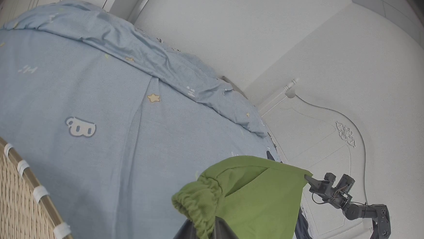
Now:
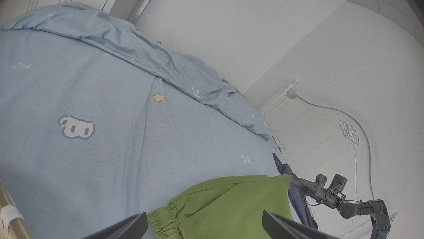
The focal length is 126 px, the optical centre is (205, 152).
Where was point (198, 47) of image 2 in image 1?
[198, 43]
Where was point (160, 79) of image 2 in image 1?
[156, 79]
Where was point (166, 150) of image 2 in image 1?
[157, 147]
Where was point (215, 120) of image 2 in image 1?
[208, 118]
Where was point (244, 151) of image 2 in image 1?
[235, 149]
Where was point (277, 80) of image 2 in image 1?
[276, 79]
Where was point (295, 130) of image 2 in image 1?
[292, 129]
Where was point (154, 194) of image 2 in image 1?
[144, 184]
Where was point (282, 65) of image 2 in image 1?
[283, 63]
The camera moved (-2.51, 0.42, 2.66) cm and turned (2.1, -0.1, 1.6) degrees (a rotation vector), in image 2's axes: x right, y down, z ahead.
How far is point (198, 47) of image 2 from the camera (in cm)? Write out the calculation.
In image 1: (198, 43)
Lens distortion: too large to triangulate
Estimated depth ≈ 106.7 cm
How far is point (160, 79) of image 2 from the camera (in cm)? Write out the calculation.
In image 1: (156, 79)
Lens distortion: too large to triangulate
Estimated depth ≈ 33.2 cm
